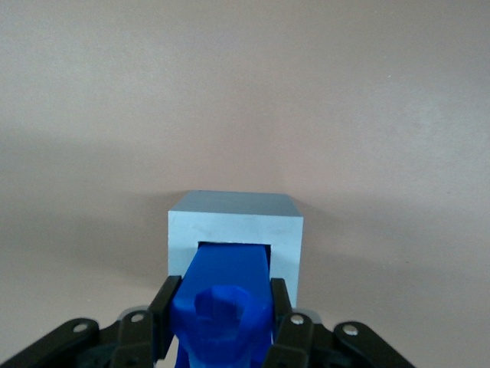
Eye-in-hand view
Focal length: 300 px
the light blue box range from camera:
0.193 m.
